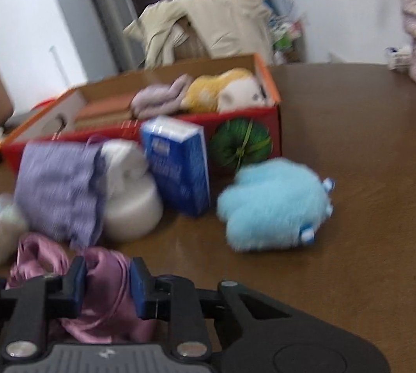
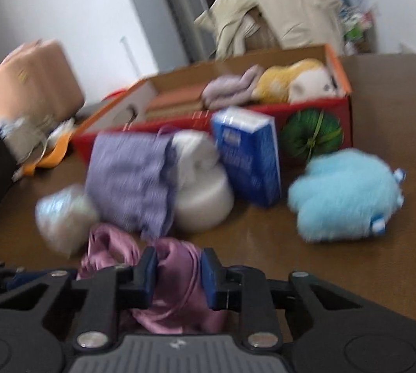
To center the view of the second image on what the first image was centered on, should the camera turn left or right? right
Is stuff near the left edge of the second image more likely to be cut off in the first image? yes
